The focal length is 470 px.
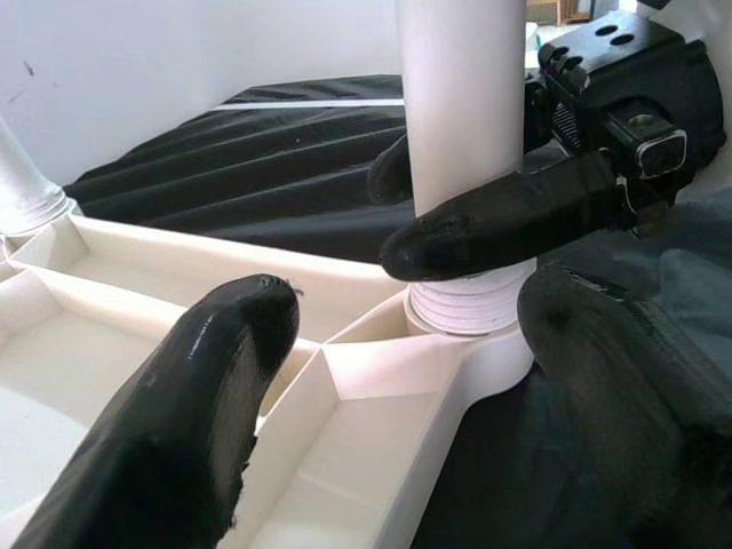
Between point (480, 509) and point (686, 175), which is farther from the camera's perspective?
point (480, 509)

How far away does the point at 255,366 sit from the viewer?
8.0 centimetres

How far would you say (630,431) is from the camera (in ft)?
0.21

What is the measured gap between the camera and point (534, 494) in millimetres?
189

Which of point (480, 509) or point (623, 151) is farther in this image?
point (480, 509)

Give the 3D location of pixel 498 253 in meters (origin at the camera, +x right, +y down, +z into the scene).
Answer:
(0.036, -0.007, 0.133)

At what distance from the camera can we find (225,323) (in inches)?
2.88

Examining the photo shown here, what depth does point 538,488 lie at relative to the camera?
0.19 metres

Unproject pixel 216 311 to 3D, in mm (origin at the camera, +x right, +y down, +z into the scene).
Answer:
(-25, 6, 76)

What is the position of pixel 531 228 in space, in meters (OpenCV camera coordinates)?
(0.044, -0.014, 0.129)

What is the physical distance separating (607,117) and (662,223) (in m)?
0.03

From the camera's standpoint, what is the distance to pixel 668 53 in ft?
0.41

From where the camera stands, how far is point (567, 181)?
12.7cm

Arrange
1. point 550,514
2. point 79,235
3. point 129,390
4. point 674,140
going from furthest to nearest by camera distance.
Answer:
point 79,235, point 550,514, point 674,140, point 129,390

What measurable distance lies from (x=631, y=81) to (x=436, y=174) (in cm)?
5.9

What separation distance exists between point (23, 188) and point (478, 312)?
0.36m

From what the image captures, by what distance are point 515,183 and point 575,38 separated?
0.196 ft

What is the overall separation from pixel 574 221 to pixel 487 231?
0.92 inches

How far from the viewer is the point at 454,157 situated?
144mm

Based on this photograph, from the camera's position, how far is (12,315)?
0.30 meters

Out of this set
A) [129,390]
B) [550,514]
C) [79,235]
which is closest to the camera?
[129,390]

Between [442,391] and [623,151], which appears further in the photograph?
[442,391]

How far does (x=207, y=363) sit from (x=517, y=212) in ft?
0.31
